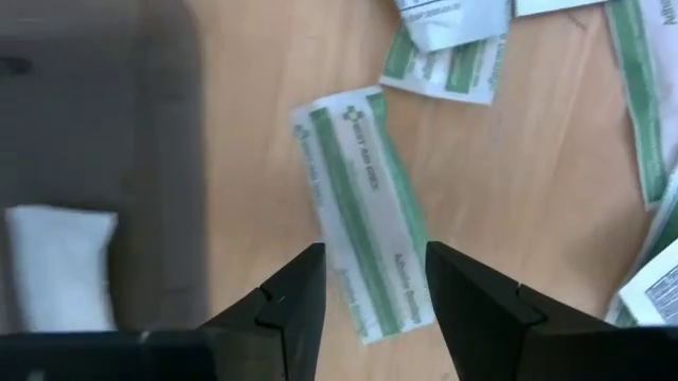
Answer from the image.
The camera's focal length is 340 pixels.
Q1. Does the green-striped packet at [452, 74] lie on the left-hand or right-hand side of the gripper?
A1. Right

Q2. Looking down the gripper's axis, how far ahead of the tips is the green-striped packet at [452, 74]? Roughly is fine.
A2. 1 centimetre

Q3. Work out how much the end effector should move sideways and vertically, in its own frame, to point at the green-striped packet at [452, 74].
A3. 2.3 centimetres right, 5.4 centimetres up

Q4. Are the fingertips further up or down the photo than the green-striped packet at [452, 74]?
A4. Down

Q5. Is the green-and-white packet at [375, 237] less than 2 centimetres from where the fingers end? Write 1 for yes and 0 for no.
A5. 1

